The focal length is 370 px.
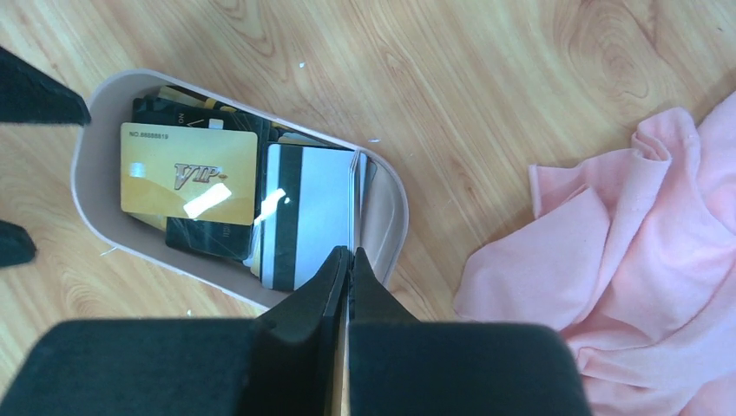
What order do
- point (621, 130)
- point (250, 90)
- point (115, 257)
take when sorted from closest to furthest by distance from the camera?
1. point (621, 130)
2. point (250, 90)
3. point (115, 257)

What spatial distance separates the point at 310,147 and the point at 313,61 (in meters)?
0.058

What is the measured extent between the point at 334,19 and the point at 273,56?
0.142ft

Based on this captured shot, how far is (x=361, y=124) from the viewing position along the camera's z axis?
0.744ft

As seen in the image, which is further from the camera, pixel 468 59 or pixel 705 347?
pixel 468 59

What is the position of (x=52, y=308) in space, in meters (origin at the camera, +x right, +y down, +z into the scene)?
(-0.233, 0.076, 0.276)

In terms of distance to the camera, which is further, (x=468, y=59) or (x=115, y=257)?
(x=115, y=257)

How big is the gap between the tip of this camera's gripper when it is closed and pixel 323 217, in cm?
6.9

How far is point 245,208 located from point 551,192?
0.569 ft

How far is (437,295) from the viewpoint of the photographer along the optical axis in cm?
23.2

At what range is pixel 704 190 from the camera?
17.5 cm

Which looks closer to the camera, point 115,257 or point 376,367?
point 376,367

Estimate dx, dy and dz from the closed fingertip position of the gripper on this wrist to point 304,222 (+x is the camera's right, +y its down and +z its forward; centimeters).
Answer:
(-2.9, -1.0, 6.6)

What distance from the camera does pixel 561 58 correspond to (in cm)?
20.6

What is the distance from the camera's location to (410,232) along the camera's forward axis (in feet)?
0.755

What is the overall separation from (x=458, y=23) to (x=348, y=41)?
2.53 inches

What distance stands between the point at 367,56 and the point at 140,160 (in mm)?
149

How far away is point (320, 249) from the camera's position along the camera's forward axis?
0.218 meters

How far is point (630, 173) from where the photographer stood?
0.175 m

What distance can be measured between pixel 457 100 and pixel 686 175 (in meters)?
0.115

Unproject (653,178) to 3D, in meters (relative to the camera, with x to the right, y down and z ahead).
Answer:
(0.129, -0.012, 0.165)

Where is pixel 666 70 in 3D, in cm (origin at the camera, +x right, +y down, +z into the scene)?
(16.3, -7.3, 19.9)

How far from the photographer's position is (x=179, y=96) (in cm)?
21.6

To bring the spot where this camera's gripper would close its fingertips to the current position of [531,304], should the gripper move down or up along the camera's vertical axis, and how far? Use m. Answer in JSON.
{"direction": "down", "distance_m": 0.033}

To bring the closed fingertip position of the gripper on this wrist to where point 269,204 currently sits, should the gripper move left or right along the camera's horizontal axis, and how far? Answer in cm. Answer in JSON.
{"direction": "left", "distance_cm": 4.8}

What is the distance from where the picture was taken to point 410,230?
230mm

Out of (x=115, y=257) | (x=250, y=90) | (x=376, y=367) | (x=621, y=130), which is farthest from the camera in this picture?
(x=115, y=257)
